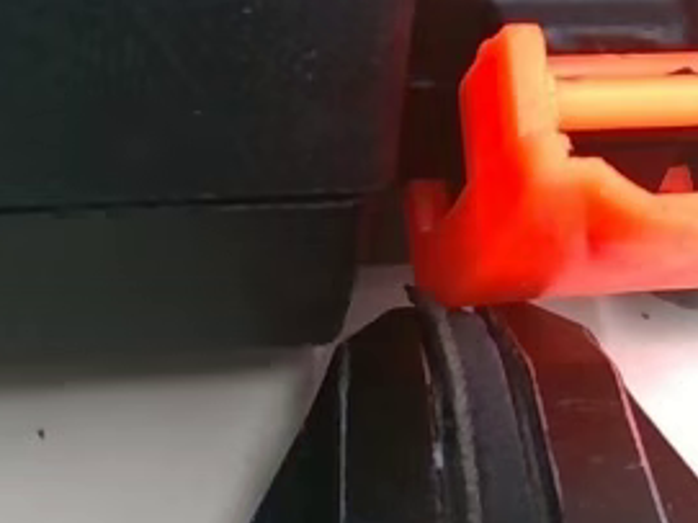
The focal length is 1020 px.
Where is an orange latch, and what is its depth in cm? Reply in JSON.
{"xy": [544, 220], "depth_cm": 6.5}
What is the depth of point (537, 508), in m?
0.06
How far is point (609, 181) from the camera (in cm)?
6.3
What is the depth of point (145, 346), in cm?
9.0
